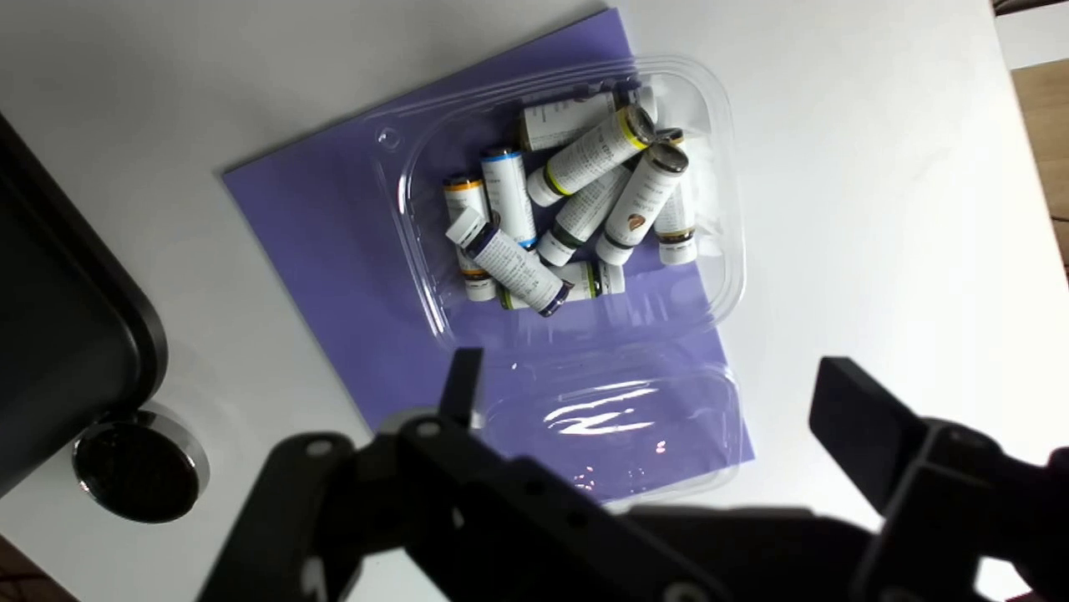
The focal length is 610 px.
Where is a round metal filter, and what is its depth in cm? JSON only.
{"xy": [139, 454], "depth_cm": 43.4}
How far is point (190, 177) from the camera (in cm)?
38.4
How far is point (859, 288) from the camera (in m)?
0.400
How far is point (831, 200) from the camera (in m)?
0.377
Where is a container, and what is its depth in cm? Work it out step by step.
Location: (621, 354)
Opposite edges: (421, 305), (745, 264)
Apparent size = √((745 - 421)² + (305 - 264)²) = 327 px
Physical size ≈ 21.4 cm
Depth = focal length × physical size / apparent size = 610 × 21.4 / 327 = 39.9 cm
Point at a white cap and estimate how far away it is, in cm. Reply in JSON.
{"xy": [544, 195], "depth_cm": 35.6}
